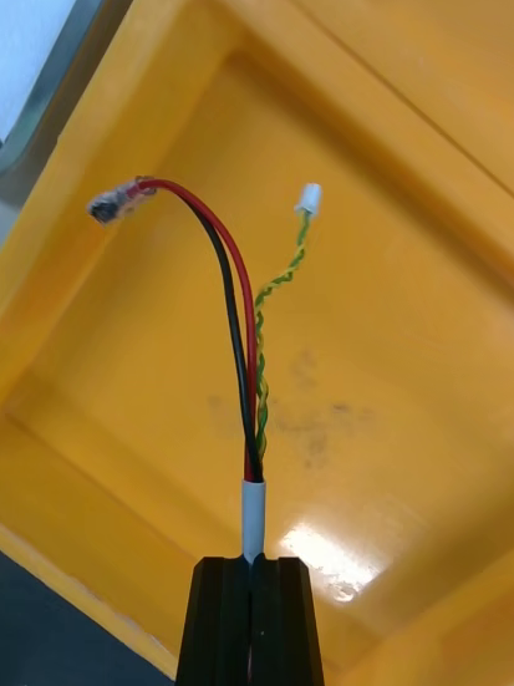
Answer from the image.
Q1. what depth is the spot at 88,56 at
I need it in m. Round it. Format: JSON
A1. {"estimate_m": 0.24}

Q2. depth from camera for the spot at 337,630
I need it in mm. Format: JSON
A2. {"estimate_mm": 339}

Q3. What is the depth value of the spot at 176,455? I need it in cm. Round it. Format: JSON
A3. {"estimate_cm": 31}

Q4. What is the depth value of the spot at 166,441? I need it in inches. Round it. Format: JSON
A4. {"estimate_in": 12}

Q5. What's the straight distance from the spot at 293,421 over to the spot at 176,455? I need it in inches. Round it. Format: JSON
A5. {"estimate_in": 3}

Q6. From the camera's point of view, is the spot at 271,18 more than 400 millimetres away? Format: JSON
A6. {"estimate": false}

